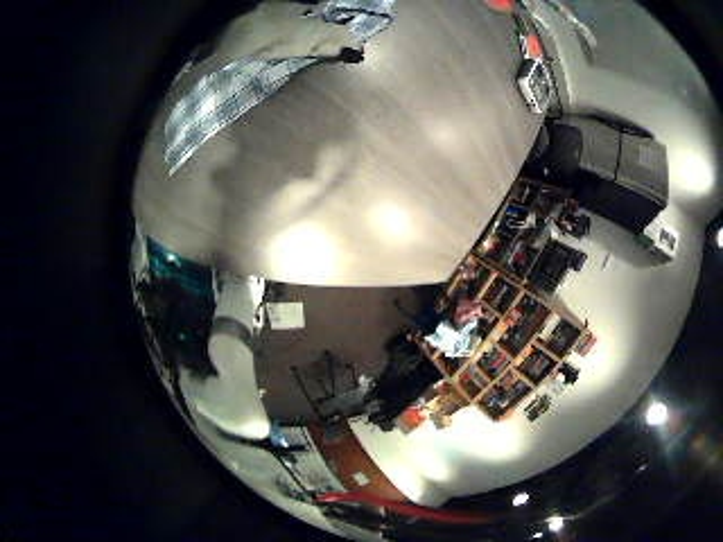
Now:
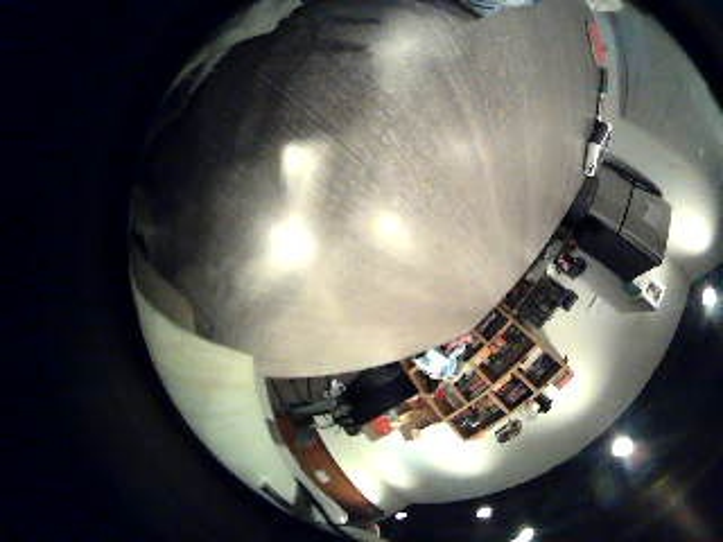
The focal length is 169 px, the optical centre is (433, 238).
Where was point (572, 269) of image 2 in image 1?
[576, 229]
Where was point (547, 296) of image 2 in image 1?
[556, 260]
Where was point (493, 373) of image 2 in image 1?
[513, 347]
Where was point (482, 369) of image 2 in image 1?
[501, 344]
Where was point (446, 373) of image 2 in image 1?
[460, 349]
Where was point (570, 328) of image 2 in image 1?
[585, 290]
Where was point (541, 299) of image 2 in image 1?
[549, 264]
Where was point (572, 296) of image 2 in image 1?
[581, 256]
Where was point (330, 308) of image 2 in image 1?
[280, 202]
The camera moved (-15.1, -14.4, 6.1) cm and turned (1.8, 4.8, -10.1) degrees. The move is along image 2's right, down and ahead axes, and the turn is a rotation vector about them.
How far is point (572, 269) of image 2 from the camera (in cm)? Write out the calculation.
Same point in image 1: (576, 229)
Lens distortion: too large to triangulate
Estimated depth ≈ 150.0 cm
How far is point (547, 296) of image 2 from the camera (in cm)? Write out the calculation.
Same point in image 1: (556, 260)
Lens distortion: too large to triangulate
Estimated depth ≈ 157.9 cm
